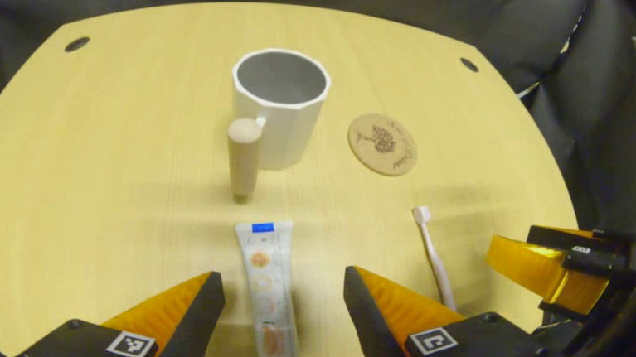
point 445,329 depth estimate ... 0.076m
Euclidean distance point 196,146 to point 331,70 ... 0.247m
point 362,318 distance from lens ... 0.111m
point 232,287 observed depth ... 0.207m
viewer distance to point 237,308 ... 0.199m
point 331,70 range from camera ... 0.383m
